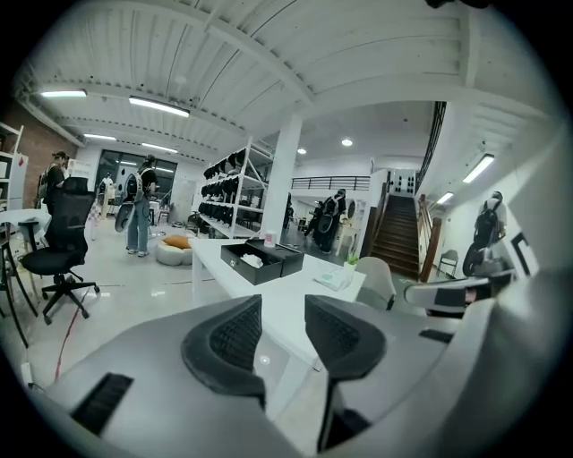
Input: What's the range from the camera to pixel (323, 236) (cm)? Just the number.
Output: 336
Input: What's the range from the camera to pixel (270, 107) (cm)? Just the number.
Output: 202
Input: What's the range from the camera to pixel (164, 250) (cm)? Just the number.
Output: 160
